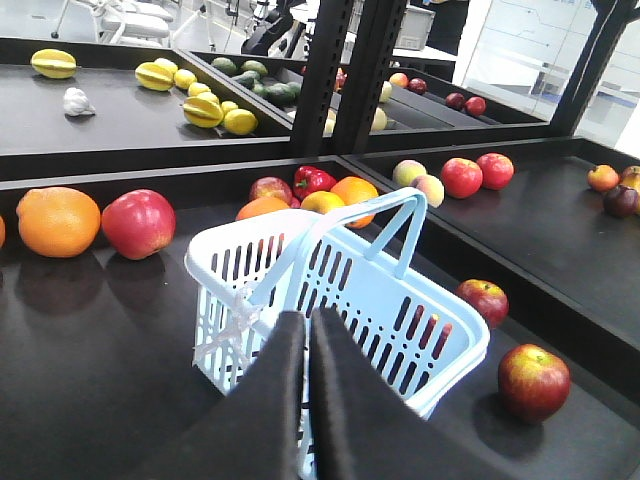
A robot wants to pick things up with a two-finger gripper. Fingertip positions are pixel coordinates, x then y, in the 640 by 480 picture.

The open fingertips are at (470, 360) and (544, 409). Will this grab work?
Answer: No

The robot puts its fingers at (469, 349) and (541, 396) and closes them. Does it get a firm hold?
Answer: No

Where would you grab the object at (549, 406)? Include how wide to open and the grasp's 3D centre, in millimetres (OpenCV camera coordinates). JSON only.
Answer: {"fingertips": [[495, 358], [570, 404]], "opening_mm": 90, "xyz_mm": [265, 190, 576]}

